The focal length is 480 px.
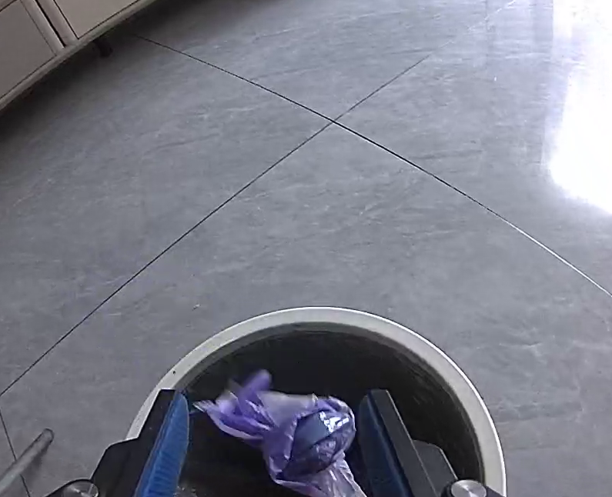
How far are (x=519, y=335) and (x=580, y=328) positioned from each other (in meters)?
0.089

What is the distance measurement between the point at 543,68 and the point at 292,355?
34.45 inches

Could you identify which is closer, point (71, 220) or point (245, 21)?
point (71, 220)

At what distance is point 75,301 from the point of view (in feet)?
2.515

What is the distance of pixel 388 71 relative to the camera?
958mm

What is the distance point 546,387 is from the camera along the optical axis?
50.8 cm

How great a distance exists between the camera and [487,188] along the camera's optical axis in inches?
28.01

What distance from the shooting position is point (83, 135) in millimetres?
1116

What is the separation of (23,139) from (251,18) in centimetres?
77.3

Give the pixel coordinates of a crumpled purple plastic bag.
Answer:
(289, 429)

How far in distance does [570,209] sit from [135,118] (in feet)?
3.187

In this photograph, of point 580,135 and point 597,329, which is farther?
point 580,135

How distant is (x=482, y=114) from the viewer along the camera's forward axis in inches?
32.17

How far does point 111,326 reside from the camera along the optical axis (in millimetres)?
713

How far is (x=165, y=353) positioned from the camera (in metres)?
0.660

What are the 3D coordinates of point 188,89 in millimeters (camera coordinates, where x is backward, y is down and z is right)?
(-1104, -398, -283)

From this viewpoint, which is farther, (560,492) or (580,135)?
(580,135)

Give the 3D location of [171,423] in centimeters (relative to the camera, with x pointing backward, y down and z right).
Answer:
(-9.8, 3.9, -3.0)
